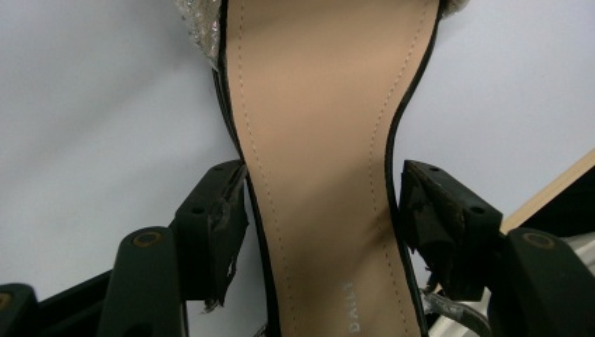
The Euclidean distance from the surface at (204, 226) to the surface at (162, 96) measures 7 centimeters.
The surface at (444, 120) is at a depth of 14 centimeters.
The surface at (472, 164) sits 14 centimeters from the camera.
